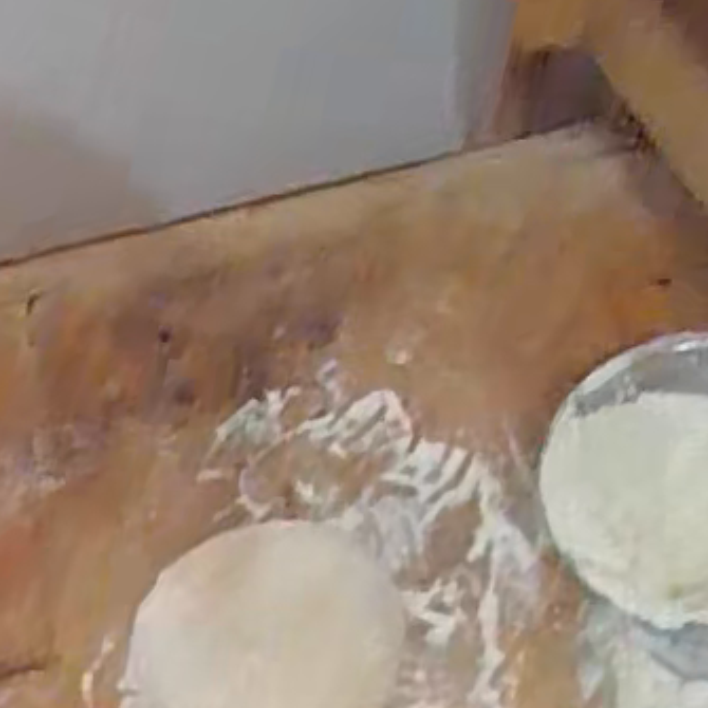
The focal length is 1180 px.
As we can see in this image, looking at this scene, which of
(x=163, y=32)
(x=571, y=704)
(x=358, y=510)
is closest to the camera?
(x=571, y=704)

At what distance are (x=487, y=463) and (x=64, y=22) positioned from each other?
0.375m

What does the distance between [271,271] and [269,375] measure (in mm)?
82

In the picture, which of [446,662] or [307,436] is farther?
[307,436]

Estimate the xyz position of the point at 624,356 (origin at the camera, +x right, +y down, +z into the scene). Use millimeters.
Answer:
(119, 1, 515)

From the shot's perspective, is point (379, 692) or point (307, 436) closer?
point (379, 692)

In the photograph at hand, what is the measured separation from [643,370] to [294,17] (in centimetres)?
29.2

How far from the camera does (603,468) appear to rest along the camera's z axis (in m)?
0.481

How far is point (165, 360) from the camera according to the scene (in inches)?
24.39

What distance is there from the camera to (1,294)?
670 millimetres

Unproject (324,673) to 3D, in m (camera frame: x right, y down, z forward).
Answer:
(-0.011, 0.125, 0.474)

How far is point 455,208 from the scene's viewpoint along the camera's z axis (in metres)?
0.669

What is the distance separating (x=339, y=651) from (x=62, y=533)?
0.149 meters

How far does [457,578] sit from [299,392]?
0.429 feet

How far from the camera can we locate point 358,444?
55.8cm

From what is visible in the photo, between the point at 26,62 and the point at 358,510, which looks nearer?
the point at 358,510

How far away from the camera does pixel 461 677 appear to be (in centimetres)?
47.2

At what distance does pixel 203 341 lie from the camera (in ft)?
2.054

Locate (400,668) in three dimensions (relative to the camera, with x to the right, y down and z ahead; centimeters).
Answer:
(1.9, 12.4, 47.6)

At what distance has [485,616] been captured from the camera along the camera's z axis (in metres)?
0.490

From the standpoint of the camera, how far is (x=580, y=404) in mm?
499

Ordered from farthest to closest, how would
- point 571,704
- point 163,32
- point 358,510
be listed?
point 163,32 > point 358,510 > point 571,704

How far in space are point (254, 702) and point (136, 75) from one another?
41.2 cm
